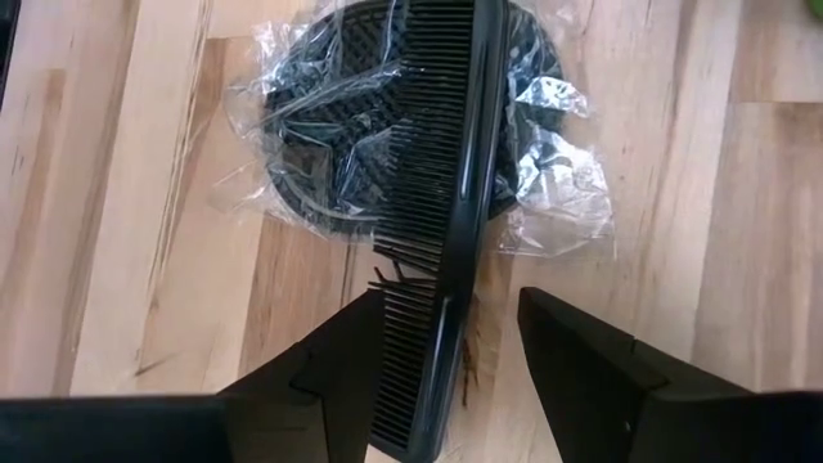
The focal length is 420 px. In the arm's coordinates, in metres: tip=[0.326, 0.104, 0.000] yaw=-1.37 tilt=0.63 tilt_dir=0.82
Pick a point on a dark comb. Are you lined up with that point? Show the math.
Dark comb: at (453, 180)
Going straight down, the gripper lands at: (459, 303)
Error right in the image ≈ 0.000 m
Error up in the image ≈ 0.032 m
Image right, in the arm's axes = (cos(yaw), sin(yaw)) = (cos(-1.37), sin(-1.37)) = (0.199, -0.980)
Image up, in the arm's axes = (-sin(yaw), cos(yaw)) = (0.980, 0.199)
Move = error right × image right + error up × image up = 0.000 × (0.199, -0.980) + 0.032 × (0.980, 0.199) = (0.031, 0.006) m
Goal = tip + move = (0.326, 0.104) + (0.031, 0.006) = (0.357, 0.110) m
Length of the move = √(0.031² + 0.006²) = 0.032 m
Lined up (within 0.02 m)? 0.032 ≥ 0.02, so no
